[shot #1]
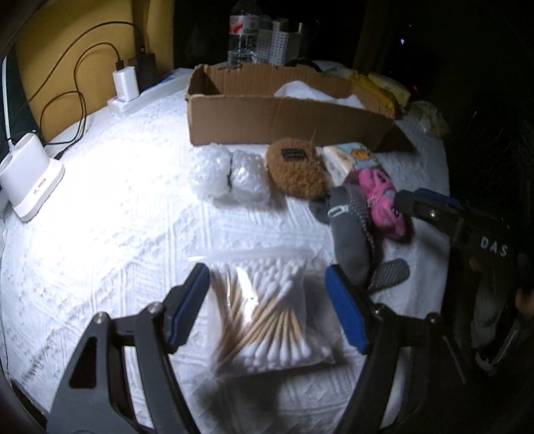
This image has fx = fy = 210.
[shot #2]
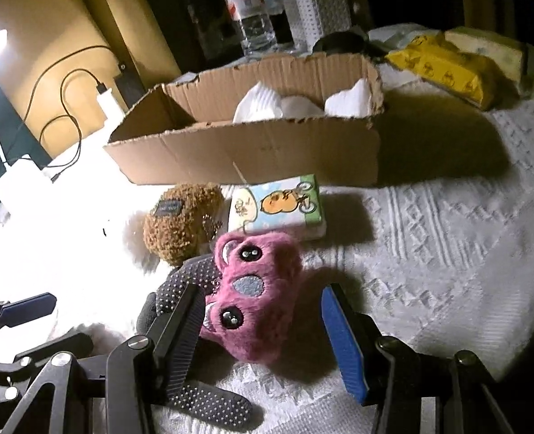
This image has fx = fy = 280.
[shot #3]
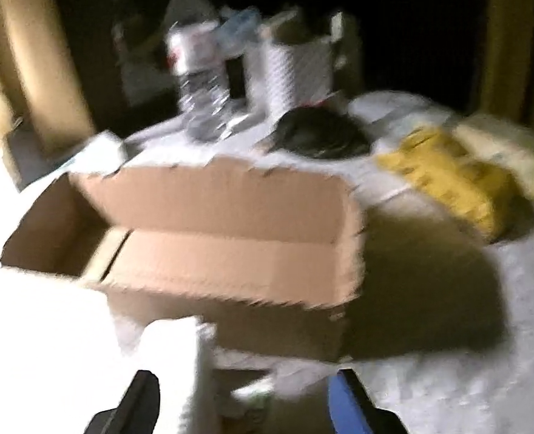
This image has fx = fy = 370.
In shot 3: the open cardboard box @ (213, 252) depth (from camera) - 0.32 m.
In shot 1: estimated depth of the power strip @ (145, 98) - 0.27 m.
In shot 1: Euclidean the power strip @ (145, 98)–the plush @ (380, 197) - 0.38 m.
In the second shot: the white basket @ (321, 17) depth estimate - 0.39 m.
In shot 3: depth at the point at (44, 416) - 0.20 m.
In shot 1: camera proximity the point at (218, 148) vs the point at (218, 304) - The point at (218, 304).
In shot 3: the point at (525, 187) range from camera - 0.33 m.
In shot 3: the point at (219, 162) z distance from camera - 0.30 m.
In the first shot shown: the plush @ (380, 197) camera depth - 0.17 m.
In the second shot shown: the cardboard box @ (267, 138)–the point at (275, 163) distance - 0.03 m.
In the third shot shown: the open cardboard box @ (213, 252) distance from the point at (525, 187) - 0.33 m.
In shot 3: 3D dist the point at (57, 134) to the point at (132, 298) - 0.35 m.
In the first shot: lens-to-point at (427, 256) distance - 0.18 m.
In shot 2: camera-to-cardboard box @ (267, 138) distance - 0.19 m.
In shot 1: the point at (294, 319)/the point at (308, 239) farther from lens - The point at (308, 239).
